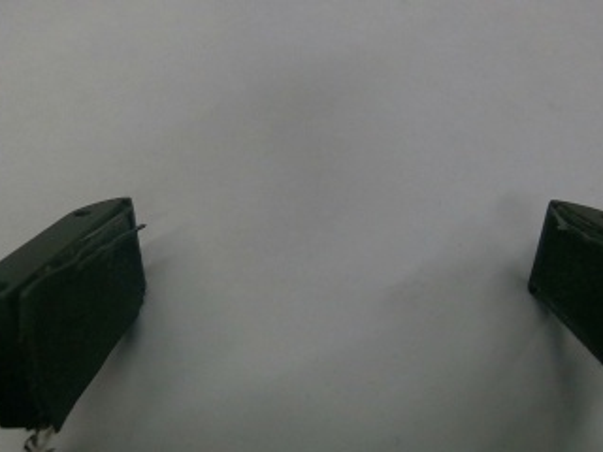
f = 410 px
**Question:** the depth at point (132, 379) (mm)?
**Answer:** About 83 mm

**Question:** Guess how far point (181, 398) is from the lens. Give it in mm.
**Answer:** About 82 mm

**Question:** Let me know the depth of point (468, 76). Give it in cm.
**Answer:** About 12.6 cm

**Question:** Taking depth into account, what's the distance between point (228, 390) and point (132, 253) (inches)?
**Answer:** About 1.4 in

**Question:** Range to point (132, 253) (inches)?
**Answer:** About 3.4 in

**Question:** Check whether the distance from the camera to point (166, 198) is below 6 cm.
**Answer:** No

